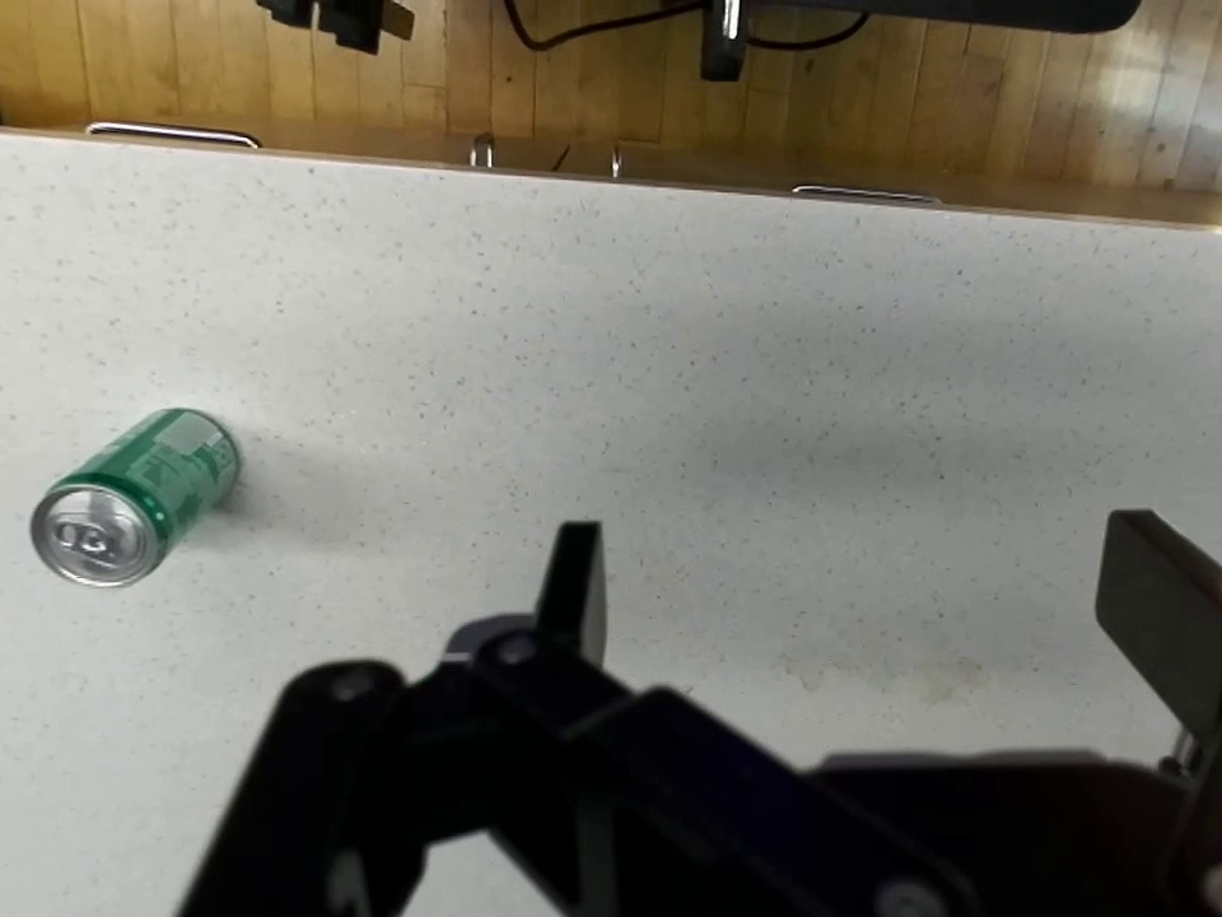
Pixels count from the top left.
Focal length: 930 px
What is the longest measurement of the can (cm)? Roughly is fine. Use a full sentence. The actual length of the can is close to 11 cm.
